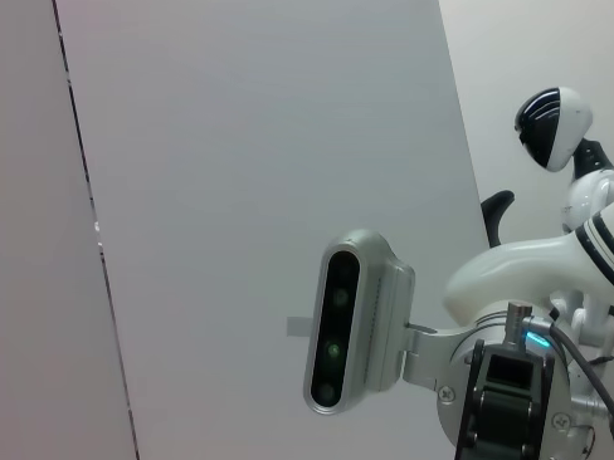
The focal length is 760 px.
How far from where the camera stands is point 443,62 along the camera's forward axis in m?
0.761

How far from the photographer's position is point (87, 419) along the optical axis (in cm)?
72.5

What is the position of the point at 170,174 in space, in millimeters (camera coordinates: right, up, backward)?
(-142, 58, -802)

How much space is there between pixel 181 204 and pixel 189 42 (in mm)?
169

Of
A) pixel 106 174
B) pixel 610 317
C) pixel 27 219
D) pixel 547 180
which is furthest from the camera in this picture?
pixel 547 180

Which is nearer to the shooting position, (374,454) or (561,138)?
(374,454)

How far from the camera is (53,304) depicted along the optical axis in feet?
2.332

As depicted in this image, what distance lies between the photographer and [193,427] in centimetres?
78.8

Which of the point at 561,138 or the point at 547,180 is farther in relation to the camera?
the point at 547,180

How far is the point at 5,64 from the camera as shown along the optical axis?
0.723 metres

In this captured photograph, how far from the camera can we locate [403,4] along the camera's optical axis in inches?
30.23

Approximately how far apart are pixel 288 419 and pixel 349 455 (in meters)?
0.070

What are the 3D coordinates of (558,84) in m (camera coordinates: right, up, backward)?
(0.774, 0.449, -2.372)

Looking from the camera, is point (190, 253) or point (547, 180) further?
point (547, 180)

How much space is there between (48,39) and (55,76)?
0.039 m

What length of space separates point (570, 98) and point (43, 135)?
4.934ft

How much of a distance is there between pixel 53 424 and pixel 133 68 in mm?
369

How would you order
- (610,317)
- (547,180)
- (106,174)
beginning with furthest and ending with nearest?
1. (547,180)
2. (610,317)
3. (106,174)

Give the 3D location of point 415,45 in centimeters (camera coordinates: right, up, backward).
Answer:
(10.8, 18.3, -76.4)

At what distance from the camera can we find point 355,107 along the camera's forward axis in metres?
0.773

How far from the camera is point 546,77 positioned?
7.796 feet

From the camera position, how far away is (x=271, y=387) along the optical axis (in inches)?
30.58

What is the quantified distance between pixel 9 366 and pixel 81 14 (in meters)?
0.390
